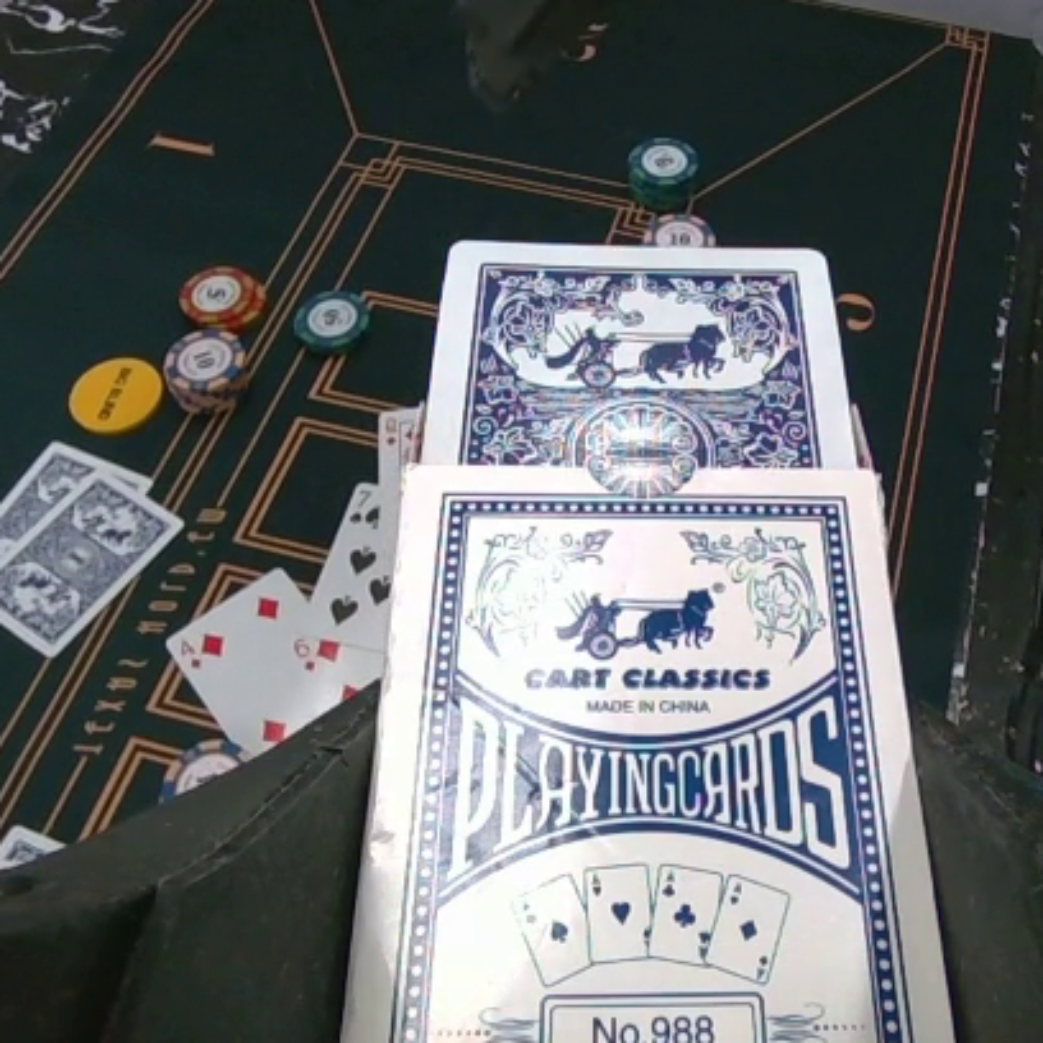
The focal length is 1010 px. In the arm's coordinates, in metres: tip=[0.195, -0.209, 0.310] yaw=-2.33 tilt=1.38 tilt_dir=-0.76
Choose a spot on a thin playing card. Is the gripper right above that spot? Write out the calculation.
Thin playing card: at (77, 558)
Spot straight below the gripper: (646, 708)
Gap right in the image ≈ -0.278 m
Gap up in the image ≈ 0.190 m
Image right, in the arm's axes = (cos(yaw), sin(yaw)) = (cos(-2.33), sin(-2.33)) = (-0.688, -0.725)
Image up, in the arm's axes = (-sin(yaw), cos(yaw)) = (0.725, -0.688)
Move = gap right × image right + gap up × image up = -0.278 × (-0.688, -0.725) + 0.190 × (0.725, -0.688) = (0.329, 0.071) m
Goal = tip + move = (0.195, -0.209) + (0.329, 0.071) = (0.524, -0.138) m
Length of the move = √(0.329² + 0.071²) = 0.337 m
Lined up (within 0.02 m)? 0.337 ≥ 0.02, so no
